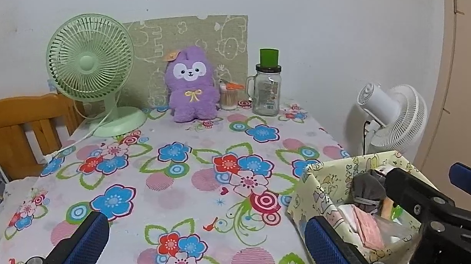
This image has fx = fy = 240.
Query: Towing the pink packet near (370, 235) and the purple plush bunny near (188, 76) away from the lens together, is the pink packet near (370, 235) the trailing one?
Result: Yes.
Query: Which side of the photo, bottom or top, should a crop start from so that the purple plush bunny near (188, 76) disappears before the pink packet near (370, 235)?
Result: Top.
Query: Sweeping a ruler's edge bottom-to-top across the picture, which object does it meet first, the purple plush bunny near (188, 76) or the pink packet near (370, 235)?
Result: The pink packet.
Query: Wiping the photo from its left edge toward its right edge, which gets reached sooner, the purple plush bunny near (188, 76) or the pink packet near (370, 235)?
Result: The purple plush bunny.
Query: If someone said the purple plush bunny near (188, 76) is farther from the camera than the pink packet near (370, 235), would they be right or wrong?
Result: Right.
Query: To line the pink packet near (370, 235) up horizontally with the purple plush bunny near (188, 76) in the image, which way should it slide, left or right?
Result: Left.
